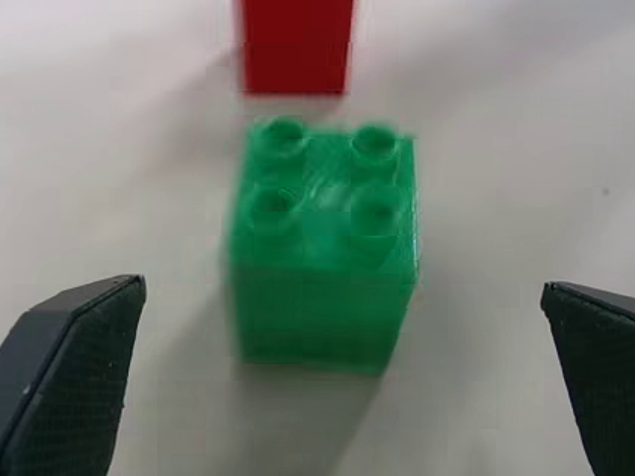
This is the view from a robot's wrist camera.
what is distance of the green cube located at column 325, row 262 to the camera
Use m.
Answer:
0.110 m
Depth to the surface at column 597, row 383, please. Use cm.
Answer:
8.7 cm
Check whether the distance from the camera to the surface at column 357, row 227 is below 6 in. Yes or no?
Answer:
yes
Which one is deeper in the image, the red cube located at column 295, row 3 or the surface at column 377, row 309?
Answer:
the red cube located at column 295, row 3
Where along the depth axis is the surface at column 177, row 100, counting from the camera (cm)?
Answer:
20.3 cm
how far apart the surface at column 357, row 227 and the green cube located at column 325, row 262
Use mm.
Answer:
9 mm
